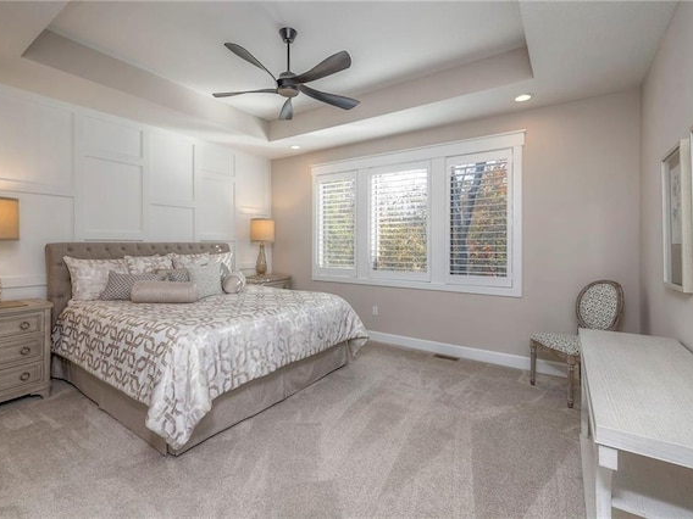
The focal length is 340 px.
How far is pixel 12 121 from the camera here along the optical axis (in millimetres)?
2890

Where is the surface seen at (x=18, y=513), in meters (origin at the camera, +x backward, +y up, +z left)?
(-1.53, -1.17, 1.51)

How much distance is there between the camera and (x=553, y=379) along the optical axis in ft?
10.8

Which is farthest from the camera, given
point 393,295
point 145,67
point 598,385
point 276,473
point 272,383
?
point 393,295

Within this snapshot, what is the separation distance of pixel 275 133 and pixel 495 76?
263 centimetres

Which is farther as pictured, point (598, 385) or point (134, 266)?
point (134, 266)

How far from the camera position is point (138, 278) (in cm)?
317

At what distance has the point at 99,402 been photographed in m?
2.53

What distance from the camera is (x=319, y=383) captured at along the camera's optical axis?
3.10 metres

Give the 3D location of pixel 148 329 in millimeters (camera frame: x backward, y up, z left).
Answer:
(-2126, -443, 1257)

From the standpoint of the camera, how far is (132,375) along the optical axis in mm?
2078

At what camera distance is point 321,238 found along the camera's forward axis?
16.3 feet

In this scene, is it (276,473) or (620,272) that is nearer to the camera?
(276,473)

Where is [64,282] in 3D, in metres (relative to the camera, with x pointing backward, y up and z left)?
(-3.07, -0.21, 2.60)

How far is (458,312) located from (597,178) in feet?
5.95

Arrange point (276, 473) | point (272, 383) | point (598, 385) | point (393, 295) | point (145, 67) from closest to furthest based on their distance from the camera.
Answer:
point (598, 385) → point (276, 473) → point (272, 383) → point (145, 67) → point (393, 295)

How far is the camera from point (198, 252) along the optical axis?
425 cm

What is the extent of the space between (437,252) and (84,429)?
3.53 metres

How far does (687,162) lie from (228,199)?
14.8ft

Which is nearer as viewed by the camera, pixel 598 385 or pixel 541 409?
pixel 598 385

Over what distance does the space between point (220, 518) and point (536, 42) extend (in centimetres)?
329

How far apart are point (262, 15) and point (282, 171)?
2.92 meters

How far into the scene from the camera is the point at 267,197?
5414 millimetres
